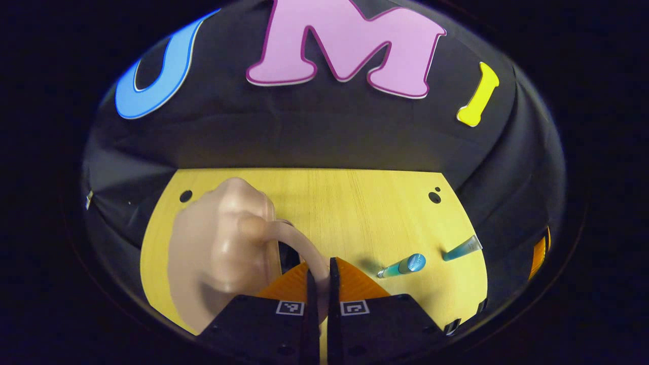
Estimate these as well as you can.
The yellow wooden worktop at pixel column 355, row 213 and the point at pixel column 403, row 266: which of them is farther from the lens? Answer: The yellow wooden worktop.
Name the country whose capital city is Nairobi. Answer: Nairobi is the capital of Kenya.
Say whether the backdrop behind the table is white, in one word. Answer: No
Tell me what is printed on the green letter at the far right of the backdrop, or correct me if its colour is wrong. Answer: That letter is yellow, not green.
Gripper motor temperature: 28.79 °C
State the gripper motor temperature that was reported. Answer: 28.79 °C
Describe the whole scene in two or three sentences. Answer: A wide-angle view shows a light wooden tabletop against a black fabric backdrop with large colourful letters on it. A large beige-pink object with a curved, loop-like part is on the left of the table, and two slim blue-teal items are on the right. The gripper's dark fingers with orange parts reach in from the bottom.
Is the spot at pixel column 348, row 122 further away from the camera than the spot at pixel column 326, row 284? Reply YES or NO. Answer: YES.
